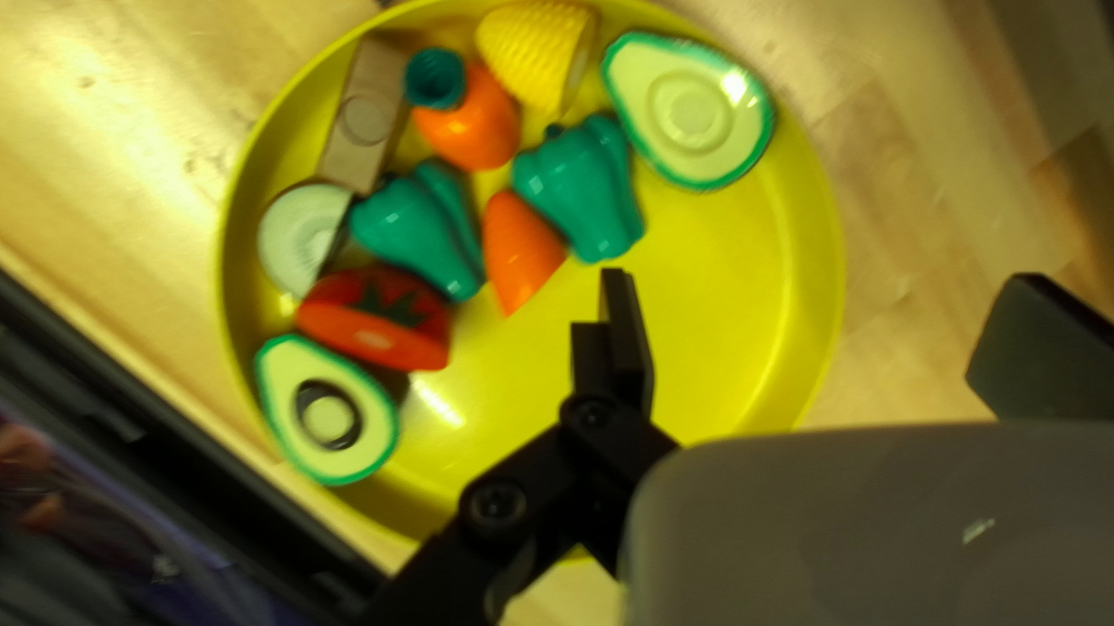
Operator: Edge to edge, how wide is the tomato?
Robot: It's about 0.052 m across.
Operator: Tell me the distance from the viewpoint to the tomato.
Robot: About 0.220 m from the camera.
Operator: Please estimate how far the tomato seen at column 376, row 318 lies from the plate seen at column 719, row 313.
Robot: Looks like 0.149 m.
